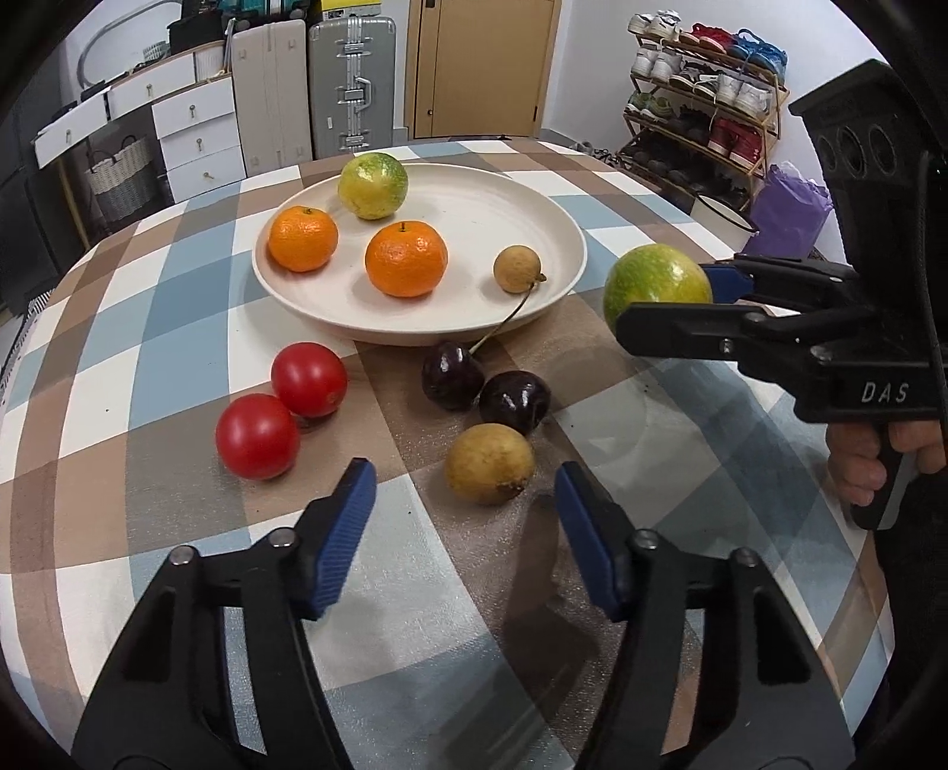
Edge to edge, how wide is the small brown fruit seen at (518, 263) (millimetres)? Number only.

33

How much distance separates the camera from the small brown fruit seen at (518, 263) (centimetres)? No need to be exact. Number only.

23

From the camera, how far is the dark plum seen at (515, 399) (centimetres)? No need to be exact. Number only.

17

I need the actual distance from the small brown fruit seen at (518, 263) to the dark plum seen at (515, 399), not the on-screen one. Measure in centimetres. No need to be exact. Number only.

11

